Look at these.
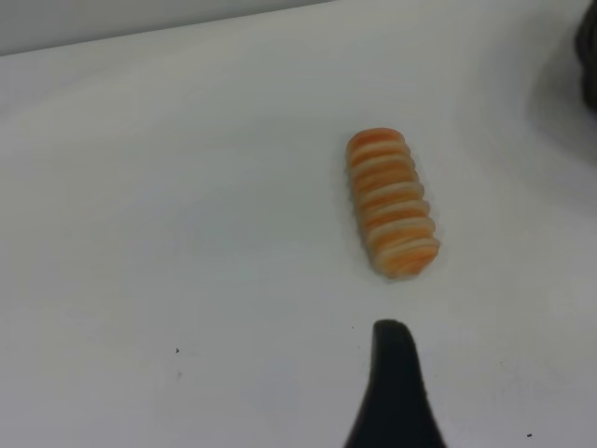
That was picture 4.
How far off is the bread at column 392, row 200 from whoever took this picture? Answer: 20.0 inches
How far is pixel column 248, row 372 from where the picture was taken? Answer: 19.2 inches
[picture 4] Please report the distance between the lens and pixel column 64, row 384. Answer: 19.3 inches
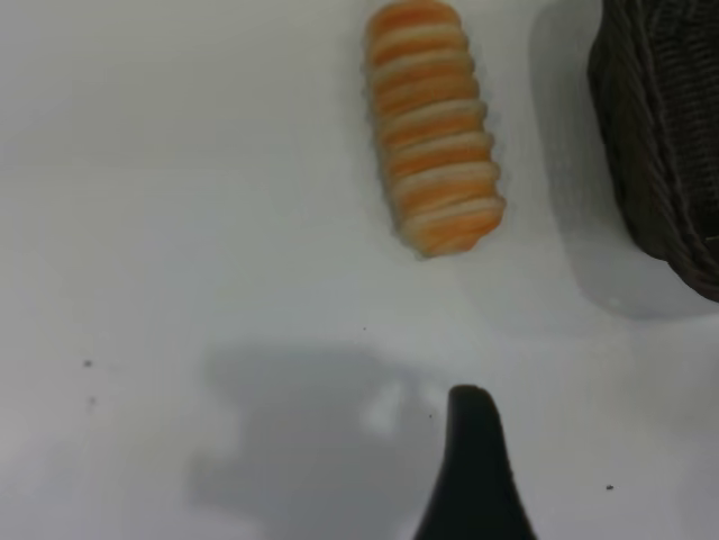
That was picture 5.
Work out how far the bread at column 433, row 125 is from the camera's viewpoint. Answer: 14.9 inches
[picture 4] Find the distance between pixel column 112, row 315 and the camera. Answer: 20.2 inches
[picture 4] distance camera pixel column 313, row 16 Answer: 25.6 inches
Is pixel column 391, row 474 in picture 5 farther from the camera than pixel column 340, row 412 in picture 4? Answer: no
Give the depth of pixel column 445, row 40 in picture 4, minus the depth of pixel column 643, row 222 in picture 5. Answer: 9.6 inches
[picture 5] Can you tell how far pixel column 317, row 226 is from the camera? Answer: 15.9 inches
